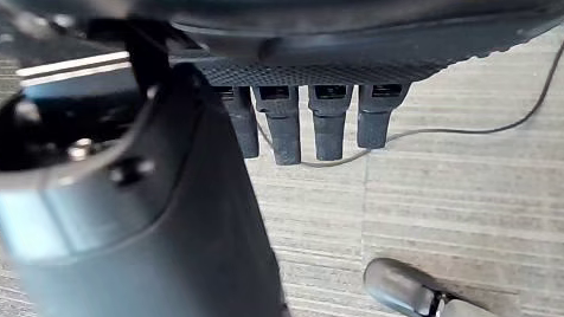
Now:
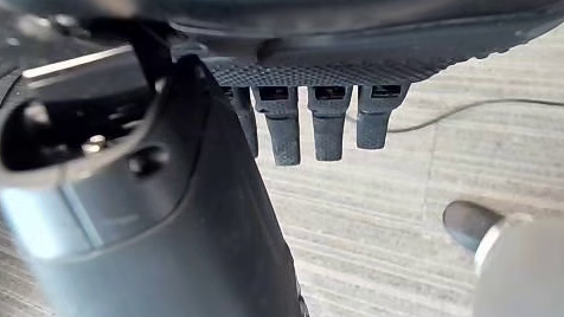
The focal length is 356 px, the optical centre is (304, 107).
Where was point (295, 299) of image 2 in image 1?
on the gripper
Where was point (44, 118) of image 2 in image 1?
moved
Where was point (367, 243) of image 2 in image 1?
[309, 284]
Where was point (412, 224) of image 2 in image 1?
[352, 260]
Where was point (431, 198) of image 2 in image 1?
[368, 231]
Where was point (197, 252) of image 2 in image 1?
moved
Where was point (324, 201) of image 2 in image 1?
hidden
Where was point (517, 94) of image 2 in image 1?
[439, 121]
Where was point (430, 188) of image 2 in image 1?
[366, 221]
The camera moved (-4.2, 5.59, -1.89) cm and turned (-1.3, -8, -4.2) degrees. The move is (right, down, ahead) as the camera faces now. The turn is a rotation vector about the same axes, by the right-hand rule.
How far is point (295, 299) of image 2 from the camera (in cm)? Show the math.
Match in image 1: it moves with the camera, so can't triangulate
Depth by eye ≈ 8.8 cm
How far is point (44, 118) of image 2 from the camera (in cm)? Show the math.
Match in image 1: it moved, so can't triangulate
Depth by eye ≈ 5.8 cm
